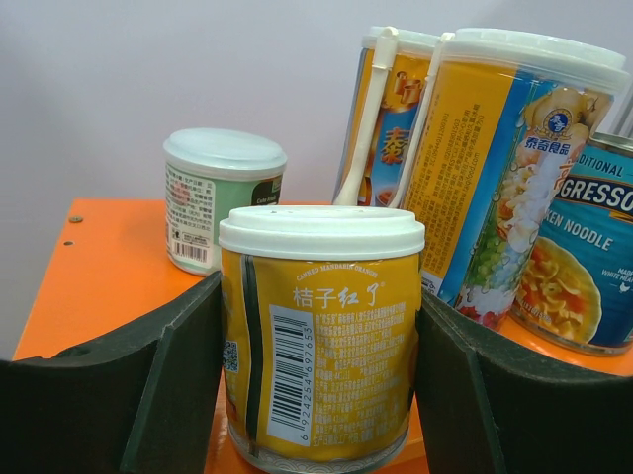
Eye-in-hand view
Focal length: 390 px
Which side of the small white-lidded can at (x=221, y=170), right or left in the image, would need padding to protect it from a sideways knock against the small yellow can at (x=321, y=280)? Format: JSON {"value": "right"}
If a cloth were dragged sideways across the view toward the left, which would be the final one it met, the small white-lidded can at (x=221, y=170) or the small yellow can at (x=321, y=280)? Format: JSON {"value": "the small white-lidded can"}
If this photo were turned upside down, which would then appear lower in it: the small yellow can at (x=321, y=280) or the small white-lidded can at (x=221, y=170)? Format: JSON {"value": "the small white-lidded can"}
